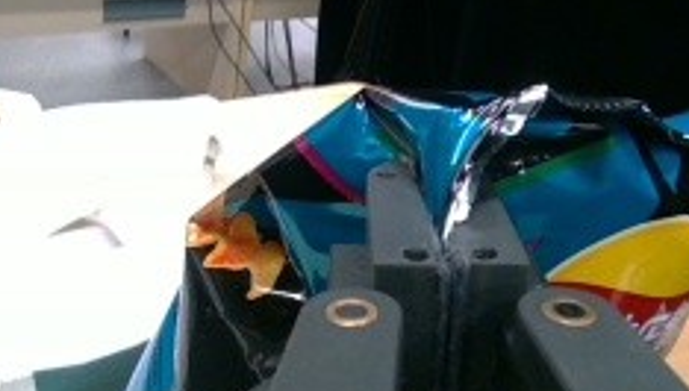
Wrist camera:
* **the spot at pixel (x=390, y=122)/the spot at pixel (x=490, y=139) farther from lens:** spot at pixel (x=390, y=122)
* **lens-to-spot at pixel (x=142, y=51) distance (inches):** 84.8
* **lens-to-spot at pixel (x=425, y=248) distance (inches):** 3.3
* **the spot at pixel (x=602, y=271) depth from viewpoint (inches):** 4.9
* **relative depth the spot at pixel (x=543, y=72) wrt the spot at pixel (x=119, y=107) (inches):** 41.4
